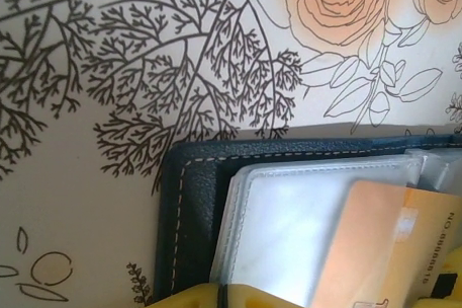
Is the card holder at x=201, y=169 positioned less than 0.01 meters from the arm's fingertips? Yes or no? no
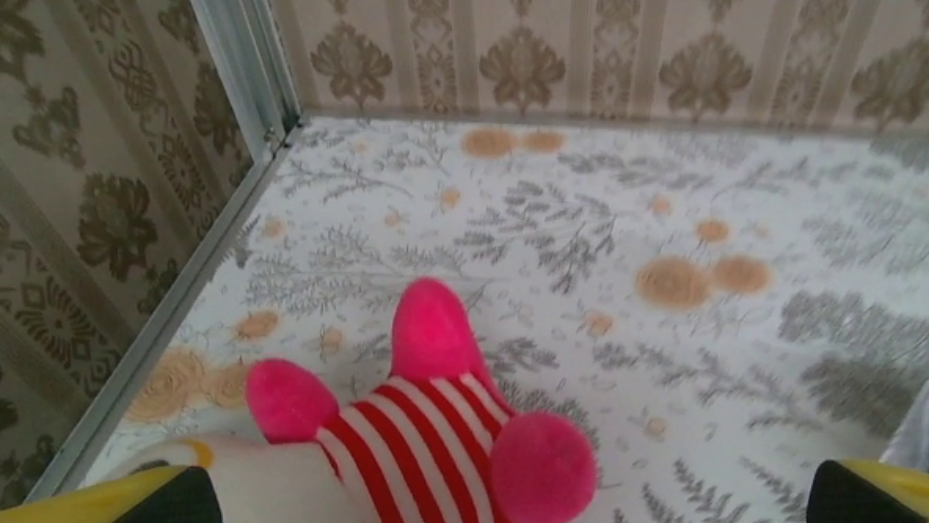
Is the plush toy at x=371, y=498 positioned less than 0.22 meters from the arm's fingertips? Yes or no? yes
